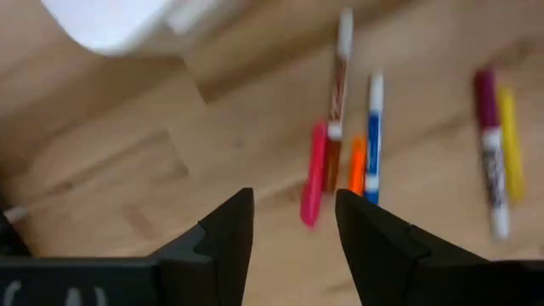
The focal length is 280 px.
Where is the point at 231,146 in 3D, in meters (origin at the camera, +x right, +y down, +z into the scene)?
(-0.035, -0.008, 0.228)

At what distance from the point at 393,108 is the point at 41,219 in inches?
12.76

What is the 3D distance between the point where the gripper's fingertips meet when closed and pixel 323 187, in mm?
120

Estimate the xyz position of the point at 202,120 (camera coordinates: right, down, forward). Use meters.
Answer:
(-0.058, -0.029, 0.225)

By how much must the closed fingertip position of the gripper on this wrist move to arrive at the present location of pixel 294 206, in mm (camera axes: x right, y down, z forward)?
(7, 24, 127)

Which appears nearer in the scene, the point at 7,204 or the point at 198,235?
the point at 198,235

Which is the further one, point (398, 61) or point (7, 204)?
point (7, 204)

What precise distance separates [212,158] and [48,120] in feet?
0.468

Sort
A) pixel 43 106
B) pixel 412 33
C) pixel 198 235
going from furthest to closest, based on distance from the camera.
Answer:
pixel 43 106
pixel 412 33
pixel 198 235

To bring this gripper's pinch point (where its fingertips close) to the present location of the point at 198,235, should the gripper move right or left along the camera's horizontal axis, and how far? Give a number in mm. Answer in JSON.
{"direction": "left", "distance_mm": 28}

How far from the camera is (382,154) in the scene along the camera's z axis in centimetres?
22.4

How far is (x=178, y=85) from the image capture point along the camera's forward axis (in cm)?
22.0

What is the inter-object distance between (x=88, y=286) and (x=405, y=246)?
0.062m

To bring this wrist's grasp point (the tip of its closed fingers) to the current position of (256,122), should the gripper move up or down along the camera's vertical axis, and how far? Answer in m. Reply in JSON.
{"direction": "up", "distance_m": 0.046}

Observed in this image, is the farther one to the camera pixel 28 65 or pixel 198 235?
pixel 28 65

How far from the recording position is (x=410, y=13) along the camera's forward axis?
0.201 m

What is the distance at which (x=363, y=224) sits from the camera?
0.266 ft

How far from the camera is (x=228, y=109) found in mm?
222

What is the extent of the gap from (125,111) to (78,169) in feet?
0.227

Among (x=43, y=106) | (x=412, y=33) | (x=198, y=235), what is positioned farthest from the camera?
(x=43, y=106)

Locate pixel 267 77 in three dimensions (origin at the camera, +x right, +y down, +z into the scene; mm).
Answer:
(-5, -61, 215)

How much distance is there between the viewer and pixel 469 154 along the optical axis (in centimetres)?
22.0

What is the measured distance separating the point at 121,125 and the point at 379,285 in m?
0.228

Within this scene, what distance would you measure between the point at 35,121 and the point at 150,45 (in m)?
0.153

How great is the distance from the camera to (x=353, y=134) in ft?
0.727

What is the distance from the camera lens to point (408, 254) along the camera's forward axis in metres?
0.061

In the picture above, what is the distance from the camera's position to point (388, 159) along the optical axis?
22.4 cm
